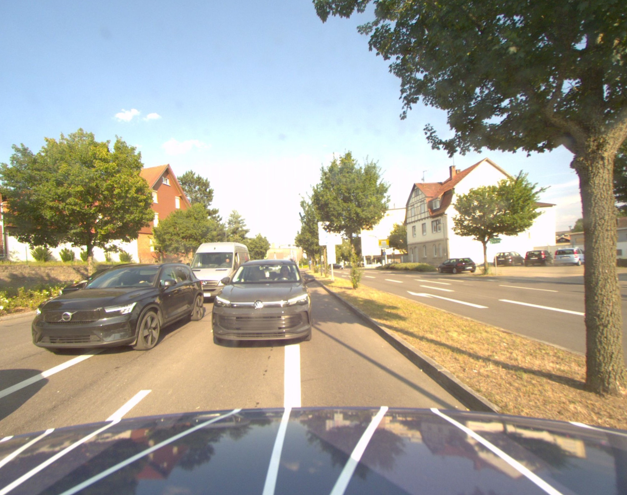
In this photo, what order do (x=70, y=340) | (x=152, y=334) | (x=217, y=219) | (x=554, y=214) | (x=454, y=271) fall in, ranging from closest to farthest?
(x=70, y=340) < (x=152, y=334) < (x=454, y=271) < (x=217, y=219) < (x=554, y=214)

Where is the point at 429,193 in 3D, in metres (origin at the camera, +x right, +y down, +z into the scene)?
(14.86, -6.97, 39.05)

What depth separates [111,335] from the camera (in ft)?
13.6

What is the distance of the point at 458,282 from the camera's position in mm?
19066

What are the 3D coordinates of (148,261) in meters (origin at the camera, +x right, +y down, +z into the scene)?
(-19.33, 1.66, 31.55)

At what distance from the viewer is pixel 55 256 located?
22237 millimetres

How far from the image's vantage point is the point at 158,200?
3402 centimetres

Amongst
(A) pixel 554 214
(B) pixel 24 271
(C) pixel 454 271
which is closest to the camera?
(B) pixel 24 271

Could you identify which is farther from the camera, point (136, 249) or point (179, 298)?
point (136, 249)

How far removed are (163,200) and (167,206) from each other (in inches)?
38.6

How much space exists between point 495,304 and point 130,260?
104 feet

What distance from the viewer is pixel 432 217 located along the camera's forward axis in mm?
37132

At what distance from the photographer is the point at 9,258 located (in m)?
19.1

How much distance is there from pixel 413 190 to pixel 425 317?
37.8 metres

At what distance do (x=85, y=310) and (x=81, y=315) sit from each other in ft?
0.48

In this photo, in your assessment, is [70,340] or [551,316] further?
[551,316]

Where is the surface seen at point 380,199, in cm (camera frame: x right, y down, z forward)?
(289, -208, 1298)

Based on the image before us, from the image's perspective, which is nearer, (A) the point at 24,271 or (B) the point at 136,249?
(A) the point at 24,271

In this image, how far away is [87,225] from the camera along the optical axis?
14059 mm

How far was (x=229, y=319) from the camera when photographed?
457 centimetres

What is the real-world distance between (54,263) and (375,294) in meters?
24.5

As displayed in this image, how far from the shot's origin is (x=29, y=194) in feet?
39.9

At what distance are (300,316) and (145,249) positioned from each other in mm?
32782
